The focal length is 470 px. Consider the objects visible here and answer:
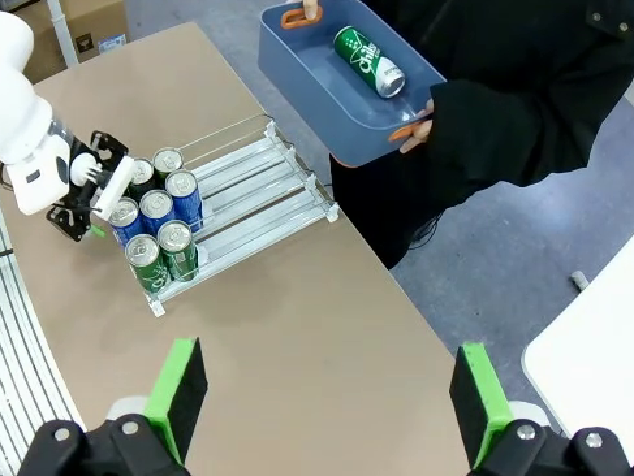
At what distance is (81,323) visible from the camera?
731 millimetres

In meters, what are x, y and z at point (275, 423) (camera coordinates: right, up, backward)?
(-0.066, -0.296, -0.706)

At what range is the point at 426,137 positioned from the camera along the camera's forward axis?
64.7 cm

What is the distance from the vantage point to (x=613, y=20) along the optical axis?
0.498m

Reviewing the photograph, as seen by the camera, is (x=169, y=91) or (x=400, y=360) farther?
(x=169, y=91)

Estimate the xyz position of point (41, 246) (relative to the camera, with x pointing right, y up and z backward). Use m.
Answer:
(-0.519, -0.019, -0.777)

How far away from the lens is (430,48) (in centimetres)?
69.2

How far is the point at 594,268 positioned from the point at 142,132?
6.670ft

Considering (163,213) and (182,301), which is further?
(182,301)

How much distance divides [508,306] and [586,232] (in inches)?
25.89

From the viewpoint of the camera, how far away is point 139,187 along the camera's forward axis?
0.735 m

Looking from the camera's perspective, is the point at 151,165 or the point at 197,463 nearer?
the point at 197,463

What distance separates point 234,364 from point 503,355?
136.0 cm

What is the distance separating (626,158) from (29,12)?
3321 millimetres

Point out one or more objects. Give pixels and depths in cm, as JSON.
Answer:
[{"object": "dispenser", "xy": [257, 178], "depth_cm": 89.8}]

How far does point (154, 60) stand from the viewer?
1011mm

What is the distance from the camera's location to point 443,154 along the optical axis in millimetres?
636

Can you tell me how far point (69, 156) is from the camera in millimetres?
479
